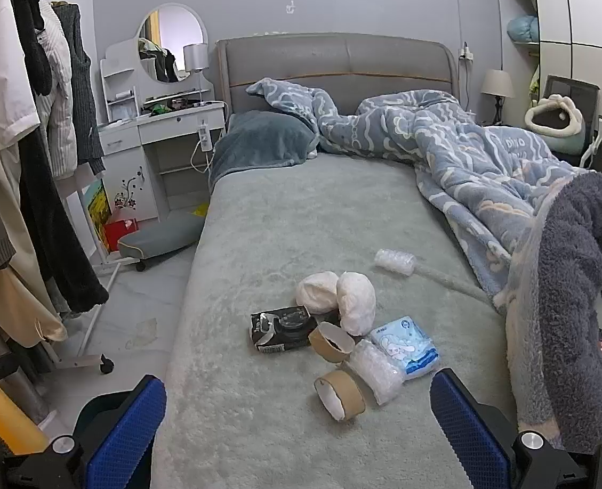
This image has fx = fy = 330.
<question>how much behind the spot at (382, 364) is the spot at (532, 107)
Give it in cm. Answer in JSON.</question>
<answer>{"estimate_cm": 128.3}</answer>
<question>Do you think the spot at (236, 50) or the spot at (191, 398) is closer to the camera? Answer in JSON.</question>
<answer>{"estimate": "spot at (191, 398)"}</answer>
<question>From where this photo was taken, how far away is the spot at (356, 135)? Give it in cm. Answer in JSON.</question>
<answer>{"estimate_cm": 114.4}</answer>
